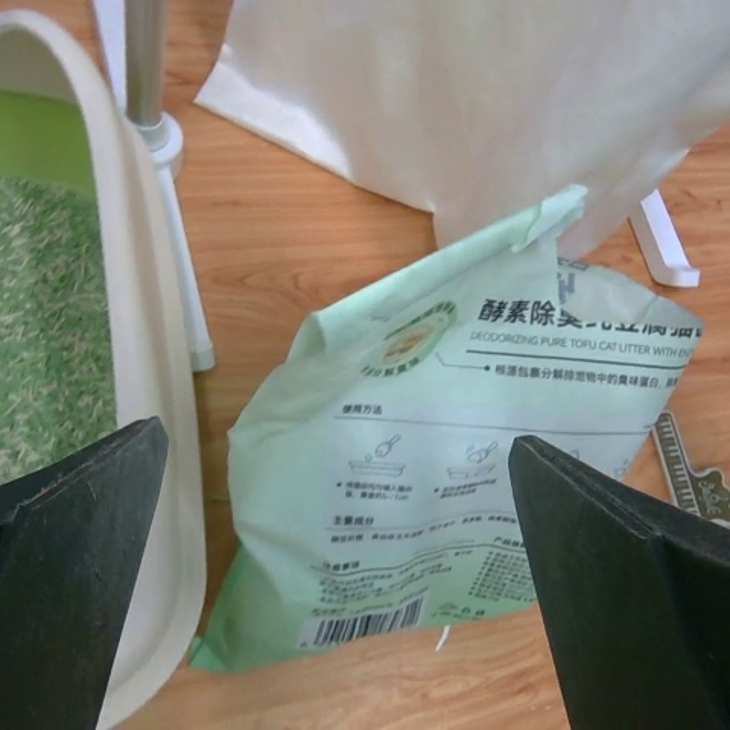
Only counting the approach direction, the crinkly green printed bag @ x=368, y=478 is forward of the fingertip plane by 54 mm.
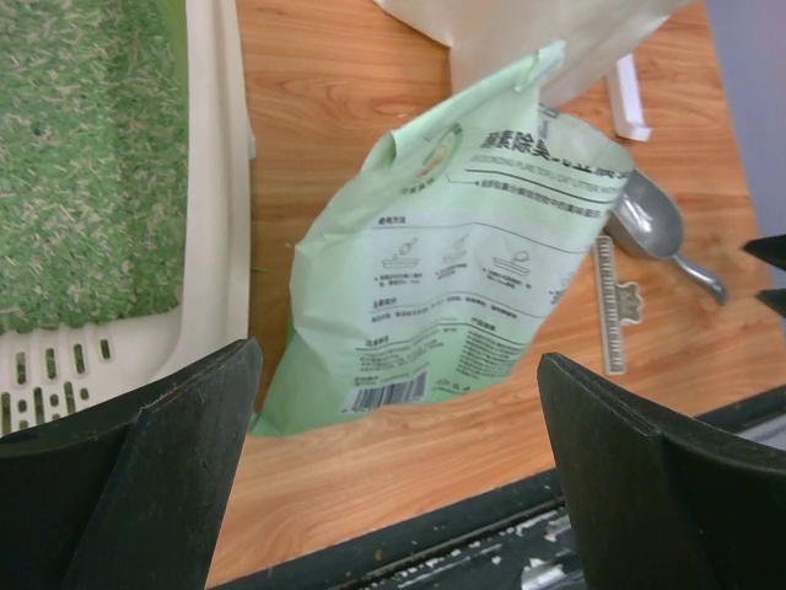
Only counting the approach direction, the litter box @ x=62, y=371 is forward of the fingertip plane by 39 mm.
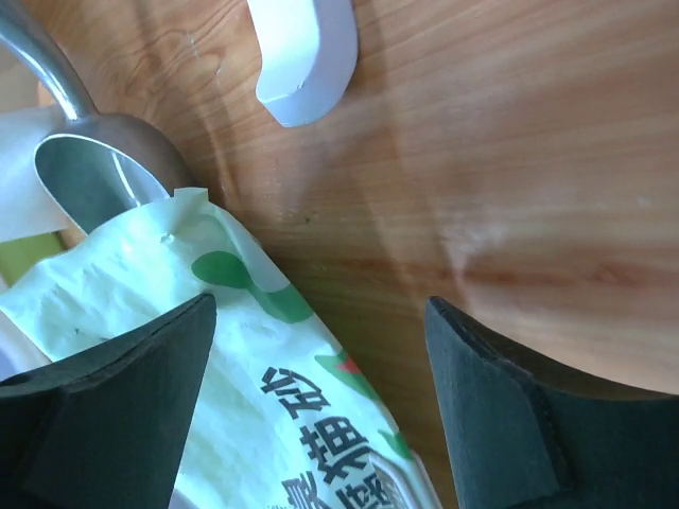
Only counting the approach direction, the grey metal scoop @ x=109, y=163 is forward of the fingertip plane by 123 mm.
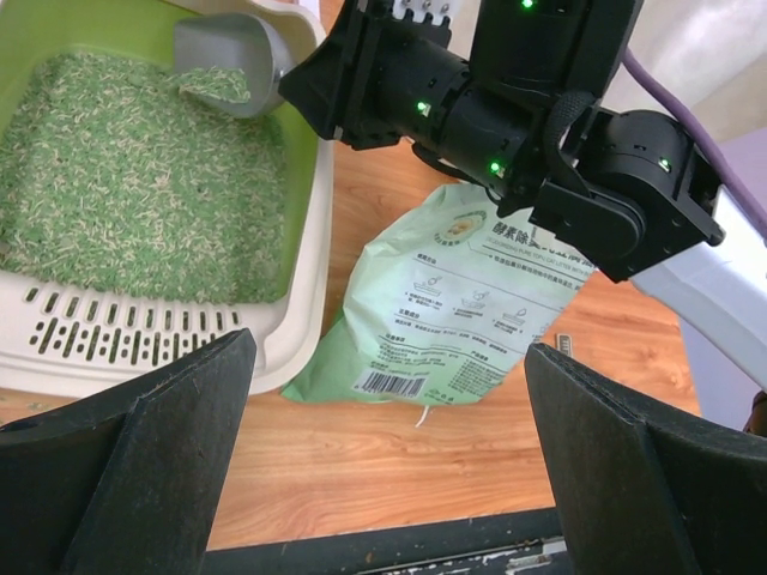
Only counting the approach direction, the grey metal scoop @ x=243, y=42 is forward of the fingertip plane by 330 mm.
